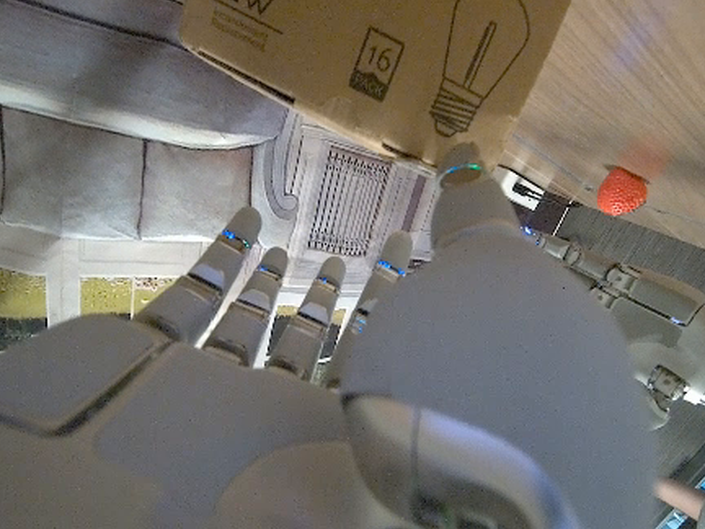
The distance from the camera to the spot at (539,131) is 0.403 m.
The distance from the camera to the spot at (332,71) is 0.161 m.
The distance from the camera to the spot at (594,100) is 0.256 m.
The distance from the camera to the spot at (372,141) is 0.171 m.
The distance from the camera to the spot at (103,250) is 0.556 m.
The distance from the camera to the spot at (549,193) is 0.839 m.
